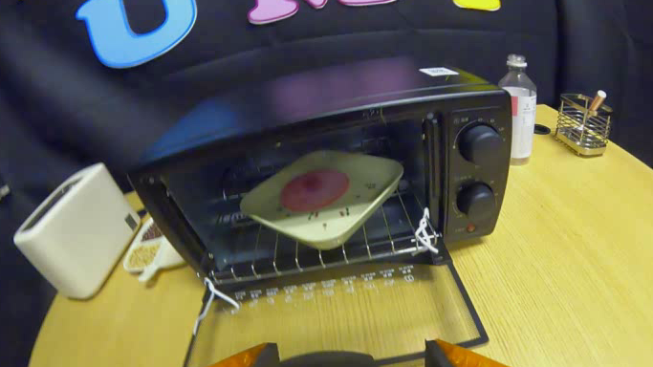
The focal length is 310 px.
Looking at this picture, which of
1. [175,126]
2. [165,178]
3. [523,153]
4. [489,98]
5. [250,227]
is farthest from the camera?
[523,153]

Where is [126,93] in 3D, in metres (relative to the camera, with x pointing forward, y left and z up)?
(0.611, 0.476, 0.265)

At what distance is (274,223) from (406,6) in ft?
2.20

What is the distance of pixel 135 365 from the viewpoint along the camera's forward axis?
9.95 inches

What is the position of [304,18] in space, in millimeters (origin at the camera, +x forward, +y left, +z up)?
(614, 55, 429)

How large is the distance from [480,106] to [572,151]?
0.40 m

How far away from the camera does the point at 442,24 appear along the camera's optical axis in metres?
0.65

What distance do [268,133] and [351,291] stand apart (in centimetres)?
19.1

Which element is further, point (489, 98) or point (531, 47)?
point (531, 47)

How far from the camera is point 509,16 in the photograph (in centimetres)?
63.7

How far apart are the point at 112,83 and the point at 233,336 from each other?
2.299ft

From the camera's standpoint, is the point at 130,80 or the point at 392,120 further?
the point at 130,80

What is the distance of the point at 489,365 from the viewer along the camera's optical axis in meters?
0.10

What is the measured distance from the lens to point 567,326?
0.19 m

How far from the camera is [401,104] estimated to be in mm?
215

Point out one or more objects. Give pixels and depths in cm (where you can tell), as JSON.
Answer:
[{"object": "white toaster", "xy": [77, 231], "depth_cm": 35.0}, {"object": "door handle", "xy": [333, 366], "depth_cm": 21.6}, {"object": "wire holder", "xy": [583, 123]}, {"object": "bottle", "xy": [518, 111]}, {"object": "wooden table", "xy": [586, 268], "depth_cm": 23.4}, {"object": "toaster oven", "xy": [338, 182], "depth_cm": 32.0}]

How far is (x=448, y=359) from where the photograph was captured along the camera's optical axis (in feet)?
0.35

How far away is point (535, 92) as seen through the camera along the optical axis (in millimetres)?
379
